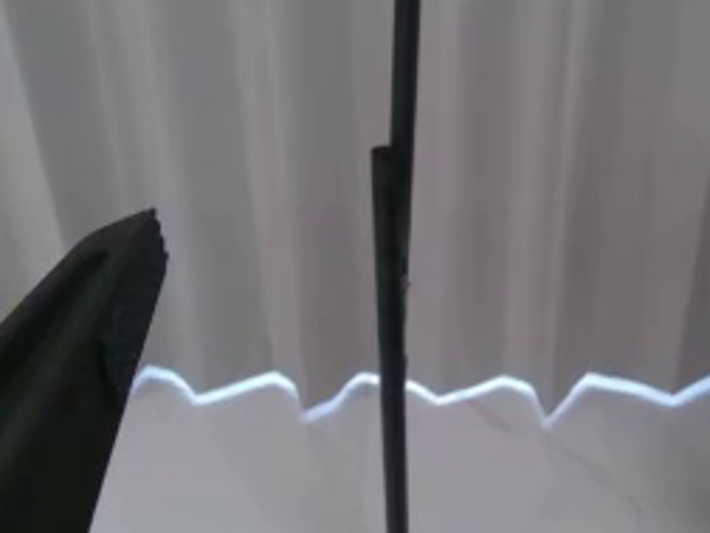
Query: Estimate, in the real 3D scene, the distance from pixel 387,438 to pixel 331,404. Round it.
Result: Around 0.8 metres.
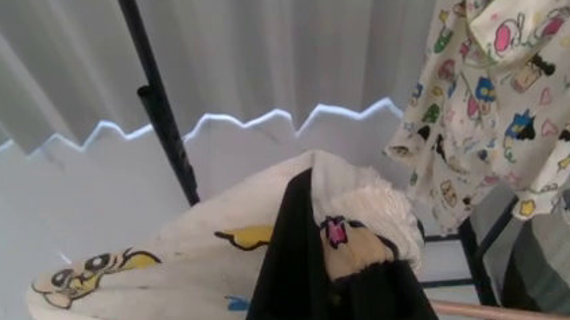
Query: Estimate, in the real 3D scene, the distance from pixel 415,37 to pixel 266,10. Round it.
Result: Around 0.5 metres.
